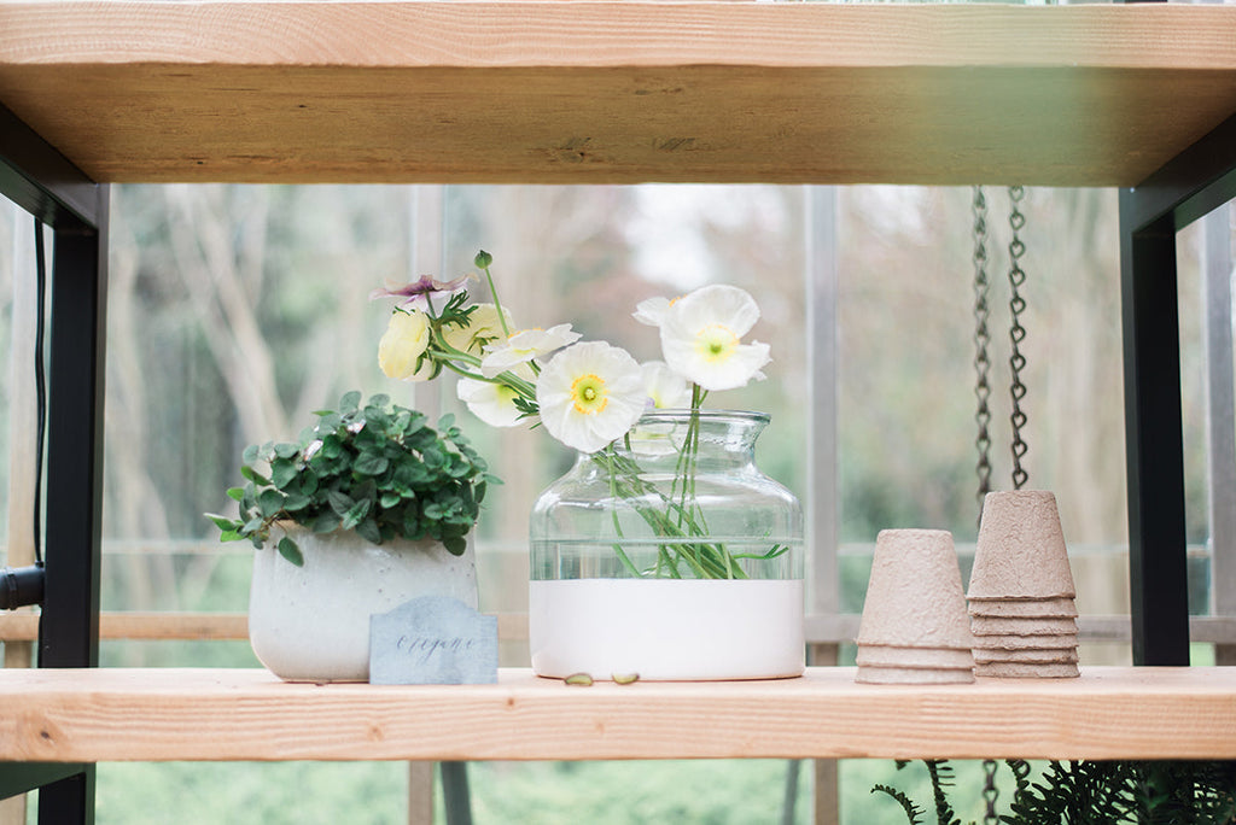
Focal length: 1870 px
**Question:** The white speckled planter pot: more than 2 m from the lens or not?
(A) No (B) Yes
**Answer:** A

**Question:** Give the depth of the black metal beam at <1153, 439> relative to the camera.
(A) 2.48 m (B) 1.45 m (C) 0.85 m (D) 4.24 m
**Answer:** B

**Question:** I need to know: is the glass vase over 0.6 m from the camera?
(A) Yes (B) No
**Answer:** A

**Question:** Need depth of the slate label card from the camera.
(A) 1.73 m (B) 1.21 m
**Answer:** B

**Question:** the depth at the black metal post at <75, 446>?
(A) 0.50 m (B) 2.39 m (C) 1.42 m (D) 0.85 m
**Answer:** C

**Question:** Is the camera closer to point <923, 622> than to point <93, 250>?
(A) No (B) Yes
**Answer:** B

